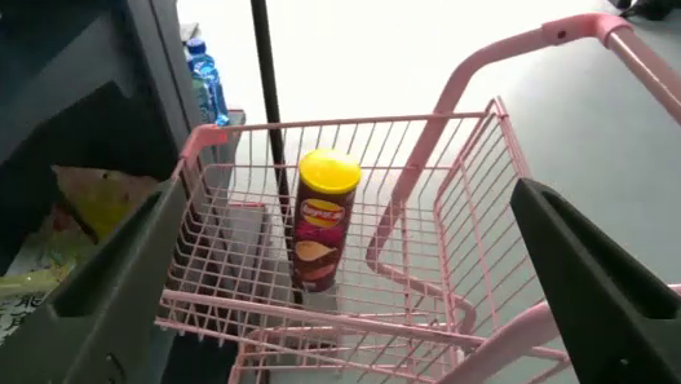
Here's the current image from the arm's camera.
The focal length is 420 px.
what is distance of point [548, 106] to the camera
It's about 1.87 metres away.

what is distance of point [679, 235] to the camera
It's about 1.41 metres away.

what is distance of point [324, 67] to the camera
It's about 2.21 metres away.

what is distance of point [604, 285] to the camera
It's about 0.09 metres away.

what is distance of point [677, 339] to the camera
It's about 0.08 metres away.

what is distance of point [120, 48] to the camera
It's about 0.48 metres away.

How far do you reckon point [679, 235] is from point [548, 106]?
Around 0.71 metres.

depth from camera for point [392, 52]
Looks like 2.28 metres.

